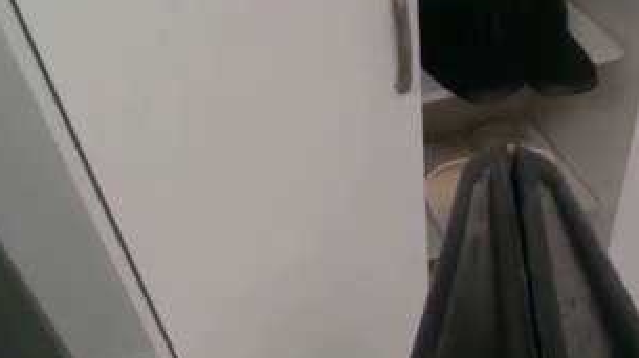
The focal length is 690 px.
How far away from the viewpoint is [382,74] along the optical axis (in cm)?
47.4

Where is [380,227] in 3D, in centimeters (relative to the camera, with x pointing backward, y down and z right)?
(-56.5, 4.0, 4.9)

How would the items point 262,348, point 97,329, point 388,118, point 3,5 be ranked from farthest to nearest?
point 97,329 → point 262,348 → point 388,118 → point 3,5

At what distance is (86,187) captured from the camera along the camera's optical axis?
46.8 centimetres

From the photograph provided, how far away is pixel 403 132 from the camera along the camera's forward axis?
1.669 feet

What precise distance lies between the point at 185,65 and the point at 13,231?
462 mm

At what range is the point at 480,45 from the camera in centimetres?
58.9

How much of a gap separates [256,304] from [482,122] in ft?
1.307

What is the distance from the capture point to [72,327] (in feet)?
3.011

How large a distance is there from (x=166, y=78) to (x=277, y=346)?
280mm

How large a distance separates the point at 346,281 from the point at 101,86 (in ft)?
0.853

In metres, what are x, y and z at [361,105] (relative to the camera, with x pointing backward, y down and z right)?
(-0.484, -0.050, 0.029)

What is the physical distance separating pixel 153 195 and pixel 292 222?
10.2cm

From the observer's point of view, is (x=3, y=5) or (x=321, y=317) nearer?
(x=3, y=5)

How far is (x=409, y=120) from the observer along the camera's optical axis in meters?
0.503

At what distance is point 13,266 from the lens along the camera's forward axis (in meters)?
0.831

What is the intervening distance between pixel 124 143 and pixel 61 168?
1.110ft

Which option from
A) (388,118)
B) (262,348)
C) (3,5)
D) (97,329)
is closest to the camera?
(3,5)

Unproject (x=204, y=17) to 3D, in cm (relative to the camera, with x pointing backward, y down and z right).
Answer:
(-42.0, -9.2, -6.4)

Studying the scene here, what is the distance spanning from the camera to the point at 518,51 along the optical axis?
57.9cm

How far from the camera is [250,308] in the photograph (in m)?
0.581

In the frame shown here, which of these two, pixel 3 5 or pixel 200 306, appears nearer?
pixel 3 5
